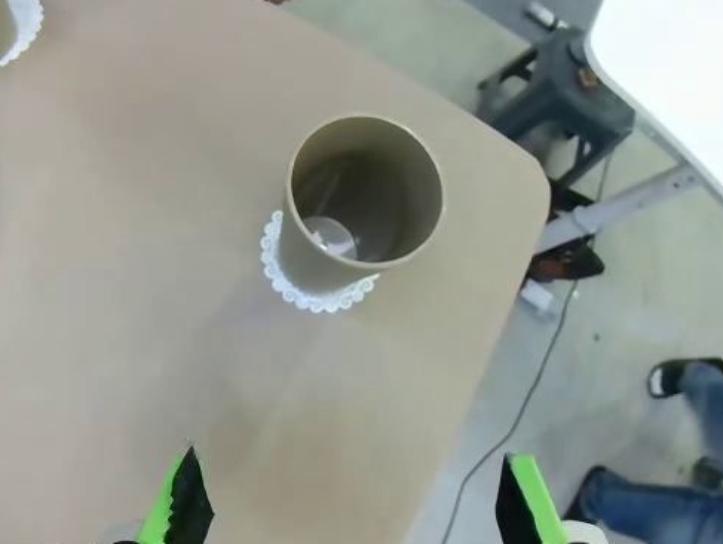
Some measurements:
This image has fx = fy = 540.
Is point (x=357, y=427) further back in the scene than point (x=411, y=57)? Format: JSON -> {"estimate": false}
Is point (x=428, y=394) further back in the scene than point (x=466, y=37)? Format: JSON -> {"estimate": false}
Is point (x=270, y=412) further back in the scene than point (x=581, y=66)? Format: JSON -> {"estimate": false}
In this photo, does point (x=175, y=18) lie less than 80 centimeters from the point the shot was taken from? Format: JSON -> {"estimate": true}
